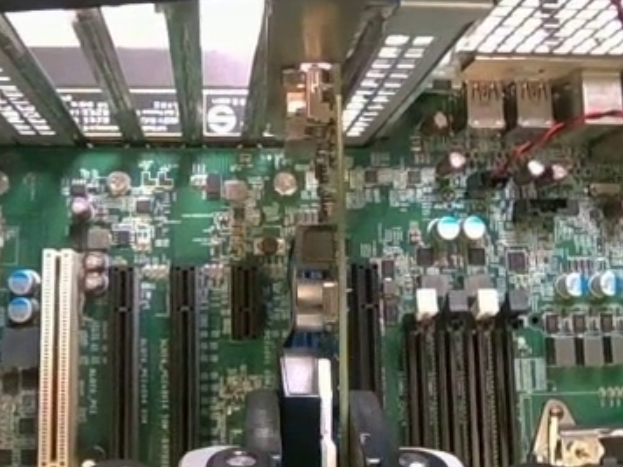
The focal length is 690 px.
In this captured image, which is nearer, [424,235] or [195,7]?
[195,7]

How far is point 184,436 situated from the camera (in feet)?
0.738

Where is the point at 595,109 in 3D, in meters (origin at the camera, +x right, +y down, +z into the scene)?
(0.093, -0.041, 0.234)

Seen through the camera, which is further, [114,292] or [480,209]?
[480,209]

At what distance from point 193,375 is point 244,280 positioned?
3.6cm

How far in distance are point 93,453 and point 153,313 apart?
0.049 m

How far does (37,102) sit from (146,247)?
6.4 cm

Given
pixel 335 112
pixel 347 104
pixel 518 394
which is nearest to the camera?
pixel 335 112

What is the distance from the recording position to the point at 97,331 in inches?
8.93

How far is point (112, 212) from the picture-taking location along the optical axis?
235 millimetres

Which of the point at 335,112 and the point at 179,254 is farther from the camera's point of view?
the point at 179,254

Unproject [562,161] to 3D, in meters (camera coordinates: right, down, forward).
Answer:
(0.091, -0.026, 0.258)

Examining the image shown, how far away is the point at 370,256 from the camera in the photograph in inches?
9.66

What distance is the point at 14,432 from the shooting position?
0.715 feet

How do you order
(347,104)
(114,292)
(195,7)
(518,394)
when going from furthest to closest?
(518,394)
(114,292)
(347,104)
(195,7)

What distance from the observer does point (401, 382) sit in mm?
239

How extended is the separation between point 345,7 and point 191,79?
0.058 metres

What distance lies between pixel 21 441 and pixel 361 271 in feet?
0.412

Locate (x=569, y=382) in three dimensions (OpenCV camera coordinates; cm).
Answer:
(9.0, 5.2, 24.8)

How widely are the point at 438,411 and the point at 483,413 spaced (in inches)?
0.62

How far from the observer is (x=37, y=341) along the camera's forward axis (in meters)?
0.220

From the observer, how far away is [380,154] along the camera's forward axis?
25.1 cm

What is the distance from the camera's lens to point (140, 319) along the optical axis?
9.07 inches
